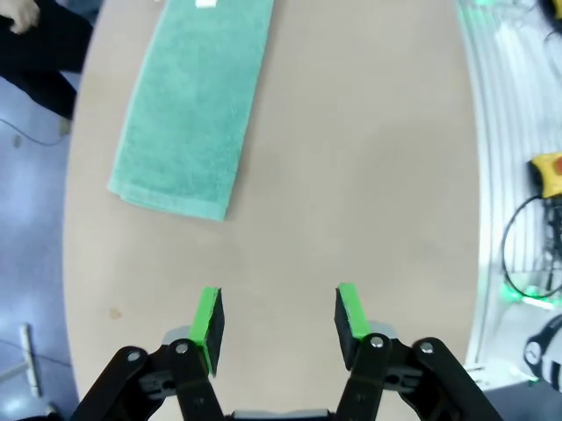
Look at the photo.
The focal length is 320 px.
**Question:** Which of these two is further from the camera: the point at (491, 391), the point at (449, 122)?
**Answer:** The point at (491, 391).

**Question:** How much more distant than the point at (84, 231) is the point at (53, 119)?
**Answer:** 37.2 inches.

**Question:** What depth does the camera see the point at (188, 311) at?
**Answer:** 15.4 inches.

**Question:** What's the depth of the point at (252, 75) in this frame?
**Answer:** 15.3 inches.

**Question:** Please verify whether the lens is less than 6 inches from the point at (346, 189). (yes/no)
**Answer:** No.

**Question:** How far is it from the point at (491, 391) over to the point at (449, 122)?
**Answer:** 21.5 inches.

